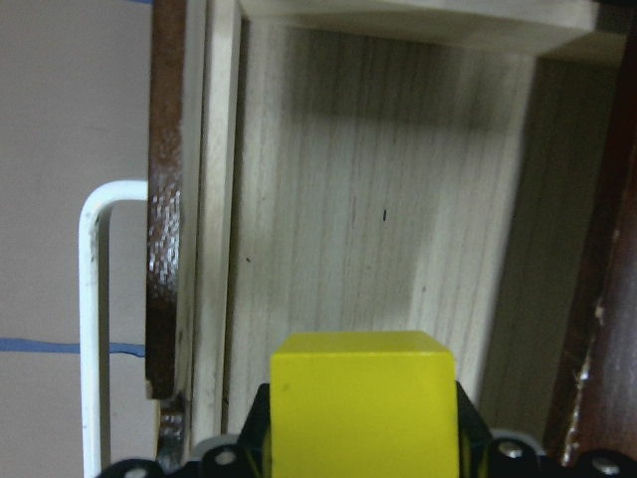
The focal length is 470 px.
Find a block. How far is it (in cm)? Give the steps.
Position in the image: (363, 403)
Endpoints: (271, 404), (456, 404)
Apparent span = 456 - 271 = 185 px
Real span: about 5.1 cm
Distance from the camera = focal length * real span / apparent span = 470 * 5.1 / 185 = 13.0 cm
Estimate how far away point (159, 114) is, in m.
0.131
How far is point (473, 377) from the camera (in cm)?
24.4
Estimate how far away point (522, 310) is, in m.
0.238
